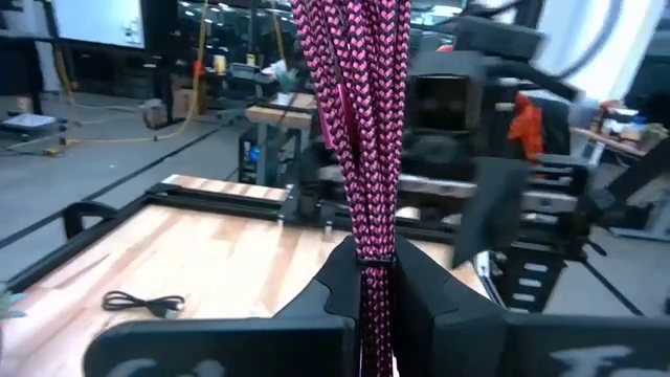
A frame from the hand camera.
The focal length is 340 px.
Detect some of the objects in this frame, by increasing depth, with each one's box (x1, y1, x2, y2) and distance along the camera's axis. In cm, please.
- potted plant: [0, 285, 26, 355], 35.6 cm
- black cable: [102, 291, 185, 319], 47.4 cm
- wooden workbench: [0, 176, 347, 377], 59.4 cm
- yellow hose: [55, 0, 208, 142], 414.8 cm
- cardboard box: [173, 83, 207, 117], 448.1 cm

